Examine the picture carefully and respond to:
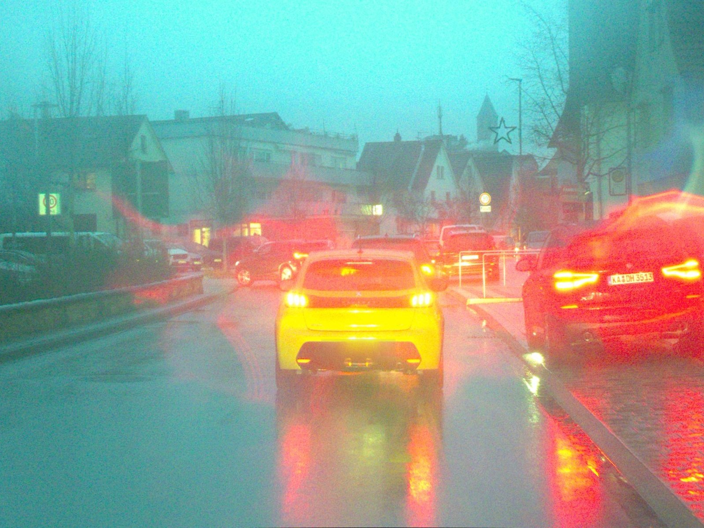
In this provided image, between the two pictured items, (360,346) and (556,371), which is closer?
(360,346)

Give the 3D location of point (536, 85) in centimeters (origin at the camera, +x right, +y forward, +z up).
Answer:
(271, 2212, 260)

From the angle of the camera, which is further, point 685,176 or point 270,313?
point 685,176

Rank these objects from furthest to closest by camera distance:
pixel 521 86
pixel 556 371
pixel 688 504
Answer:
pixel 521 86 → pixel 556 371 → pixel 688 504

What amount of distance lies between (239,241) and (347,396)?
49645 millimetres

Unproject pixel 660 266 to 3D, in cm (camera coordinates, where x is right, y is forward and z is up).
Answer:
(350, 1702, -3)

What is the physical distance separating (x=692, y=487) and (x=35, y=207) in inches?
2009

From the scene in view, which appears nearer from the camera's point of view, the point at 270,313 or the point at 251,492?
the point at 251,492

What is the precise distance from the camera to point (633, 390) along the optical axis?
1472 cm

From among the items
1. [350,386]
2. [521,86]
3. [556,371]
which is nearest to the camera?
[350,386]

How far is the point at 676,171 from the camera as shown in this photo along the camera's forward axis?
38200 mm

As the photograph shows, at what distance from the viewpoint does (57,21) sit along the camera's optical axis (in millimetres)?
30555

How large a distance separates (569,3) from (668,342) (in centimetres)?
732

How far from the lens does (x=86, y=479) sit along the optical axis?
969 centimetres

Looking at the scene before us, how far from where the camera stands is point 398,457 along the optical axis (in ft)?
47.7

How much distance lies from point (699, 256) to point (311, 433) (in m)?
5.22

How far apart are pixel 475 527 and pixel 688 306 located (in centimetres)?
949

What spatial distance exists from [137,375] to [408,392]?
349cm

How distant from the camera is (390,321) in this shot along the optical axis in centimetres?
1456

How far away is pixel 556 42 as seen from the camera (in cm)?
2252

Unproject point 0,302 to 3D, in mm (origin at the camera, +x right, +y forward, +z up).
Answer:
(-5022, 21579, -544)

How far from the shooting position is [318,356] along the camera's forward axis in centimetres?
1460

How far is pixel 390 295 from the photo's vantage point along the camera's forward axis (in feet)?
47.9
